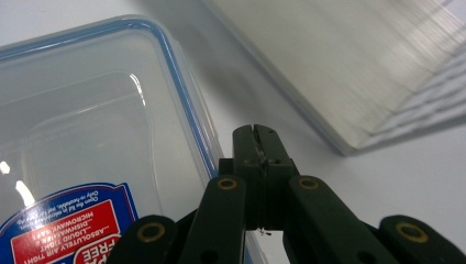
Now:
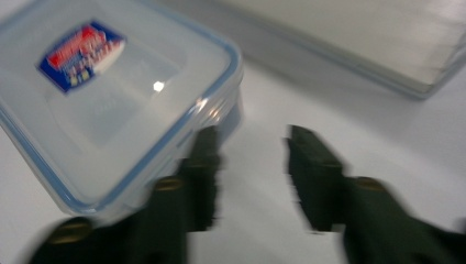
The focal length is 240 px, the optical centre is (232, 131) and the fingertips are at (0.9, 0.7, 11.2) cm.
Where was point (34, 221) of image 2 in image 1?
out of view
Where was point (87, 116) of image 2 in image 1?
out of view
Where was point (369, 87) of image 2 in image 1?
[300, 128]
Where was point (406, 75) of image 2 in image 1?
[336, 130]
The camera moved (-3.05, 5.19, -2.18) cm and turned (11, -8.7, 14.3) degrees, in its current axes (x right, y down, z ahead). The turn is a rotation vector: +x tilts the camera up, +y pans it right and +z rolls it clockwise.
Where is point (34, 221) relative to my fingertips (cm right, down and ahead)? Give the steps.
Match in image 1: out of view, so can't triangulate
Depth: about 18.4 cm
Right of the camera: about -15.4 cm
Down from the camera: about 7.0 cm
From the fingertips = (right, down, depth) - fingertips = (-15.4, 7.0, 18.4) - (0.9, 0.7, 11.2) = (-16.3, 6.3, 7.2) cm
Between the fingers? no
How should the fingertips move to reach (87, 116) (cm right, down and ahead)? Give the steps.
Match in image 1: out of view, so can't triangulate
Depth: about 13.0 cm
Right of the camera = (x - centre x) * depth / focal length = (87 - 232) * 13.0 / 240 = -7.9 cm
Down from the camera = (y - centre y) * depth / focal length = (116 - 131) * 13.0 / 240 = -0.8 cm
From the fingertips = (right, down, depth) - fingertips = (-7.9, -0.8, 13.0) - (0.9, 0.7, 11.2) = (-8.8, -1.5, 1.8) cm
Between the fingers? no
